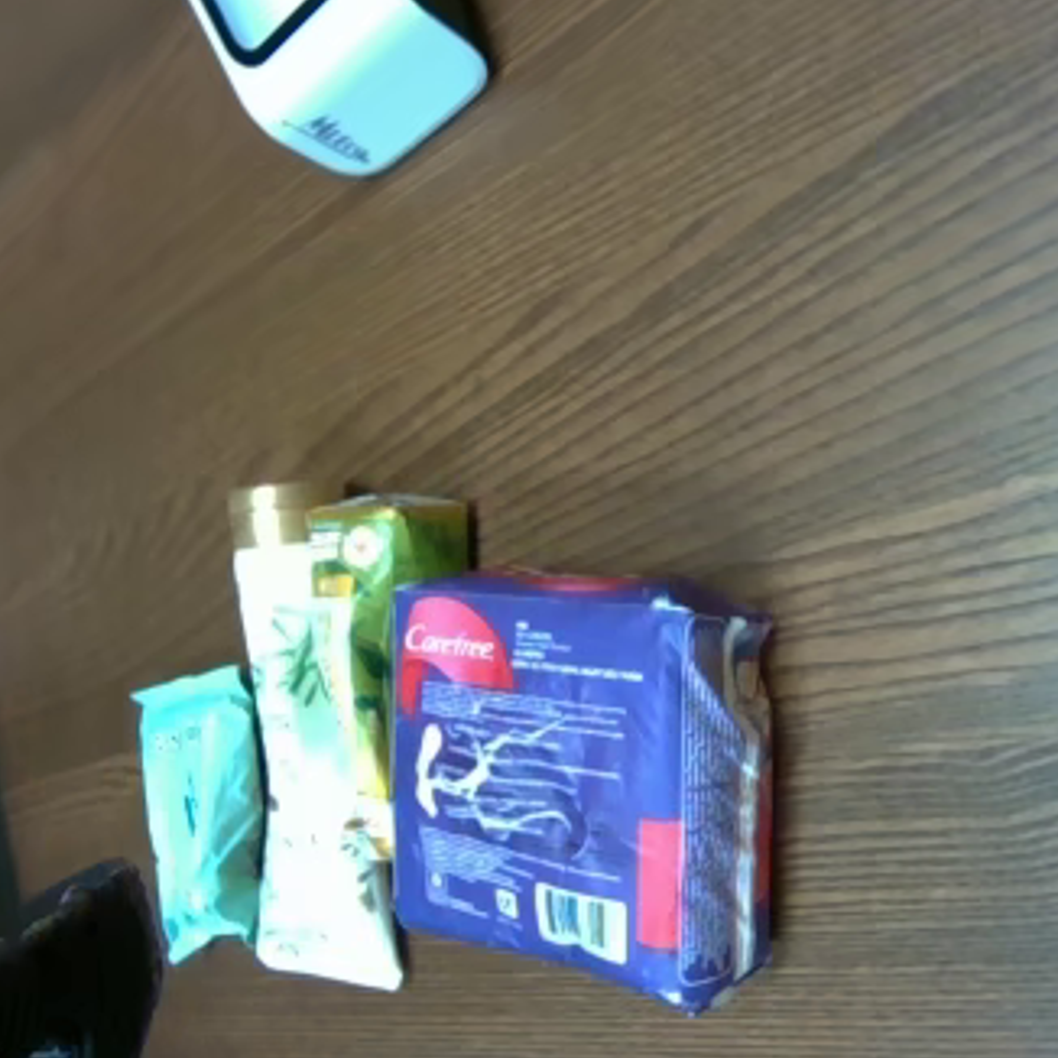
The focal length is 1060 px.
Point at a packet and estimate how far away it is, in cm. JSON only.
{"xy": [579, 683], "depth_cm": 31.5}
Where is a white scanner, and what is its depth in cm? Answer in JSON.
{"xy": [339, 30], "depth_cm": 38.5}
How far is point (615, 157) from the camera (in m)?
0.386
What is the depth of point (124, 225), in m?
0.577
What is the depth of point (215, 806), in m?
0.471
